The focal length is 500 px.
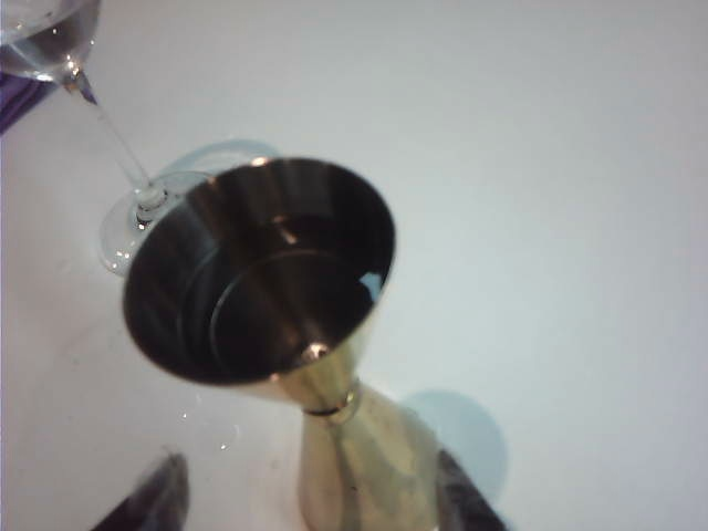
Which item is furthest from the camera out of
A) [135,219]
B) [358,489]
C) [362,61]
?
[362,61]

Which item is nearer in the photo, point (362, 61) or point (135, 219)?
point (135, 219)

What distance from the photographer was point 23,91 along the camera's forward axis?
370 mm

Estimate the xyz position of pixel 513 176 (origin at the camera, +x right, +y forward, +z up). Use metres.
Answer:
(0.079, 0.259, 0.045)

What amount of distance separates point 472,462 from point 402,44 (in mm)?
284

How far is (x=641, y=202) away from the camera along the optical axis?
236 millimetres

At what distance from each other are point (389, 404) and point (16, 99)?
36.0cm

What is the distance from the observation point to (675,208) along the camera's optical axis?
0.231 meters

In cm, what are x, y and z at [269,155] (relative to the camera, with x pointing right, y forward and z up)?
(-5.4, 29.9, 6.5)

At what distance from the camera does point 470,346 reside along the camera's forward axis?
20.4 cm

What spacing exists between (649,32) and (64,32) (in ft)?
1.069

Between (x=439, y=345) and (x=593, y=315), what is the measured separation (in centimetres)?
6.3

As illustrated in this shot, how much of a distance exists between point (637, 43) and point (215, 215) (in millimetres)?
324

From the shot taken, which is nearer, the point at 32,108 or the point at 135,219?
the point at 135,219

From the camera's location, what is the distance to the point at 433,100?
30.8 cm

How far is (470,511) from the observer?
8.0 cm

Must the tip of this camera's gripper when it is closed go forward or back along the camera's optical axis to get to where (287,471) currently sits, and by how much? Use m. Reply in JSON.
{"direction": "forward", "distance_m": 0.089}

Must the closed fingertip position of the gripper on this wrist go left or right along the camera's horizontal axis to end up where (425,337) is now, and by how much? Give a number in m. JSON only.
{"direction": "right", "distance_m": 0.036}

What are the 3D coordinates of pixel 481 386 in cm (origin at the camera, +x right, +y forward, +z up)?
(4.7, 19.3, -4.7)

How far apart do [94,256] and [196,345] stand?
220 millimetres

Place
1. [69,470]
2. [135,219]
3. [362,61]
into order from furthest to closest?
[362,61]
[135,219]
[69,470]

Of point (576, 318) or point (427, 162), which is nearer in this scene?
point (576, 318)

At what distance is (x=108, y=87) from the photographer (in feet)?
1.235

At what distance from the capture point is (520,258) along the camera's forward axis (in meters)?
0.227

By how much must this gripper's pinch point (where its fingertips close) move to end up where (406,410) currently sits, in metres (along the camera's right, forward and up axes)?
(0.026, 0.094, -0.018)

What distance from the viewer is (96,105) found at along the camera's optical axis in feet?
0.713

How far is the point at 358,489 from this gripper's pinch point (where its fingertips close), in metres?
0.054
